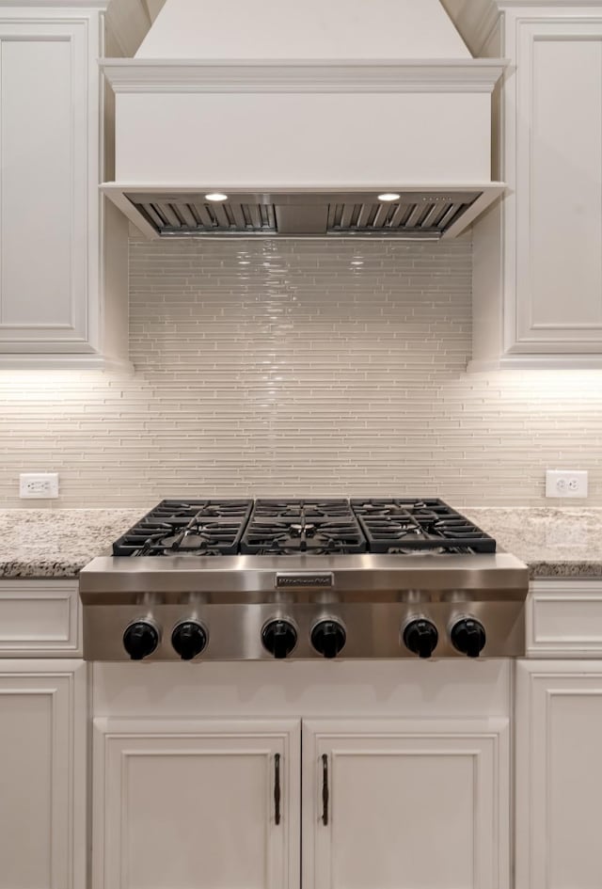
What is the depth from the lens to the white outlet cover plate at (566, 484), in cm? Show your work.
Edges: (544, 484), (587, 484)
True size across the view ≈ 13.6 cm
Apparent size = 587 − 544 = 43 px
Focal length ≈ 650 px
Distance = focal length × true size ÷ apparent size = 650 × 13.6 ÷ 43 = 205.6 cm
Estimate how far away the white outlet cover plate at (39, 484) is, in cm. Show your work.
Edges: (19, 486), (59, 486)
True size across the view ≈ 12.7 cm
Apparent size = 59 − 19 = 40 px
Distance = focal length × true size ÷ apparent size = 650 × 12.7 ÷ 40 = 206.4 cm
